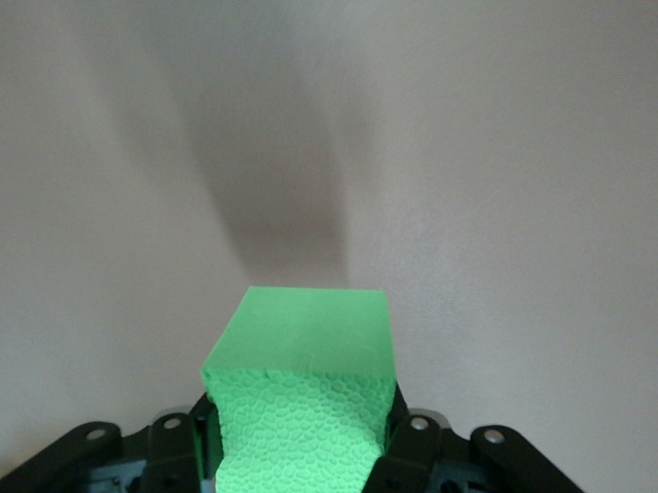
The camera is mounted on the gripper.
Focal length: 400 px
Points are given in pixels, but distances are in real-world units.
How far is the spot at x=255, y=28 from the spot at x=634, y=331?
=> 30.0 centimeters
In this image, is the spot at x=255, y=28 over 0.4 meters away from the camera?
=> no
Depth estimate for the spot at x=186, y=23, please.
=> 21.0 centimeters
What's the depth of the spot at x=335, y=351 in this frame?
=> 12.6 centimeters
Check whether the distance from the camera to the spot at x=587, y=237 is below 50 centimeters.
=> yes
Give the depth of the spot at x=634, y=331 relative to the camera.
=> 26.1 centimeters
